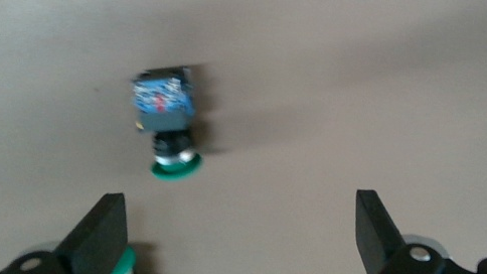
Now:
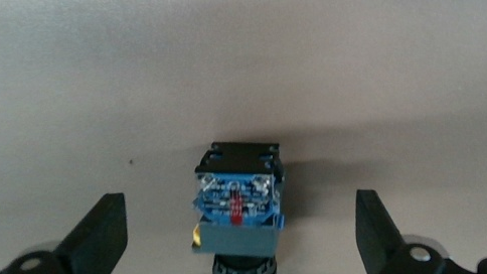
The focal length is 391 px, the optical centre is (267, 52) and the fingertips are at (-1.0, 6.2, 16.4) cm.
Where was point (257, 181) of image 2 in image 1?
[169, 84]
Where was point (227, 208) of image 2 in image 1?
[154, 102]
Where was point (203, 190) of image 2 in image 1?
[137, 93]
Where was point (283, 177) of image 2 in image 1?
[190, 85]
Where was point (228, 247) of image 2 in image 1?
[159, 126]
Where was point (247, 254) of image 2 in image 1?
[170, 129]
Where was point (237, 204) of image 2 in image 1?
[159, 100]
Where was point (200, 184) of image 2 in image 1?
[135, 89]
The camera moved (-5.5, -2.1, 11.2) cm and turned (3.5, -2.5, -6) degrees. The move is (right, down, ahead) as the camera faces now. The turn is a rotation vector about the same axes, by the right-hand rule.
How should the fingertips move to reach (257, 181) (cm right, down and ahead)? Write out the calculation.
Match in image 1: (169, 84)
Lens distortion: small
With the camera's turn undone = (169, 84) rotated by (-3.5, 2.5, 6) degrees = (182, 98)
Disparity in y = 98 - 181 = -83 px
Pixels from centre = 98 - 52 = 46 px
Depth = (focal length * move down - pixels from centre * move ahead) / disparity = (391 * (-2.1) - 46 * 11.2) / (-83) = (-821.1 - 515.2) / (-83) = -1336.3 / (-83) = 16.1 cm
Right of the camera = (x - centre x) * depth / focal length = (257 - 267) * 16.1 / 391 = -0.4 cm
Down from the camera = (y - centre y) * depth / focal length = (181 - 52) * 16.1 / 391 = 5.3 cm
From the fingertips = (right, down, depth) - fingertips = (-0.4, 5.3, 16.1) - (-1.0, 6.2, 16.4) = (0.6, -0.9, -0.3) cm
Between the fingers? yes
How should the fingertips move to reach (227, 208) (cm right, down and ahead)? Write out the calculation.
Match in image 1: (154, 102)
Lens distortion: small
With the camera's turn undone = (154, 102) rotated by (-3.5, 2.5, 6) degrees = (166, 114)
Disparity in y = 114 - 208 = -94 px
Pixels from centre = 114 - 52 = 62 px
Depth = (focal length * move down - pixels from centre * move ahead) / disparity = (391 * (-2.1) - 62 * 11.2) / (-94) = (-821.1 - 694.4) / (-94) = -1515.5 / (-94) = 16.1 cm
Right of the camera = (x - centre x) * depth / focal length = (227 - 267) * 16.1 / 391 = -1.6 cm
Down from the camera = (y - centre y) * depth / focal length = (208 - 52) * 16.1 / 391 = 6.4 cm
From the fingertips = (right, down, depth) - fingertips = (-1.6, 6.4, 16.1) - (-1.0, 6.2, 16.4) = (-0.6, 0.2, -0.3) cm
Between the fingers? yes
